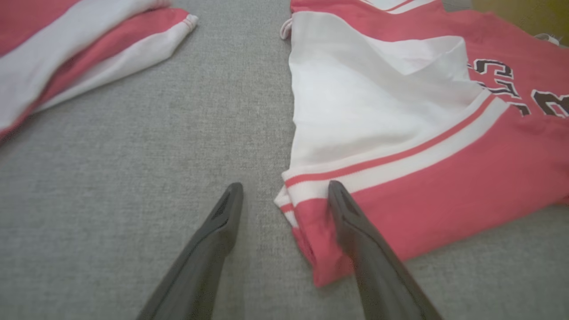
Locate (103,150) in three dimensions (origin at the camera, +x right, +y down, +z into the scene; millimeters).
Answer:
(-89, -10, 105)

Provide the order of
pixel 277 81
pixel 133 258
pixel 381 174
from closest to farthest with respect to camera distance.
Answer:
pixel 133 258 < pixel 381 174 < pixel 277 81

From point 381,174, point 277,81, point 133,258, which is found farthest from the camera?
point 277,81

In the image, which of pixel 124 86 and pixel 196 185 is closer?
pixel 196 185

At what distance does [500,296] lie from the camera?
9.7 cm

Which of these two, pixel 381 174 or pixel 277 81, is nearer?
pixel 381 174

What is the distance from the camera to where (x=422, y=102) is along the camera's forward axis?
0.413ft

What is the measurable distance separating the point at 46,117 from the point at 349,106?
0.166 meters

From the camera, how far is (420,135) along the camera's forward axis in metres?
0.119

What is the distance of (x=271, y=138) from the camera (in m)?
0.119

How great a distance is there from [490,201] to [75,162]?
20.4cm

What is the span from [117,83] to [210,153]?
0.250 feet

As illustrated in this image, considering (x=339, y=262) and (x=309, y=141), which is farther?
(x=309, y=141)

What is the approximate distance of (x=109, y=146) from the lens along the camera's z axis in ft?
0.347

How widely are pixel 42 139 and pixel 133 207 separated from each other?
0.213ft

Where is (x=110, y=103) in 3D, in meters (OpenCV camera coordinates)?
(-0.097, -0.037, 0.118)

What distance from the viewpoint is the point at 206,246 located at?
7.1 cm

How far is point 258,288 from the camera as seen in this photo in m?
0.087

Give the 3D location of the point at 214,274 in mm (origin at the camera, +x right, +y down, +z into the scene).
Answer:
(-23, 35, 71)

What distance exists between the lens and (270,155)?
114mm

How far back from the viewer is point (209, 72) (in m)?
0.139

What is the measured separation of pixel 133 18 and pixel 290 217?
0.158 metres
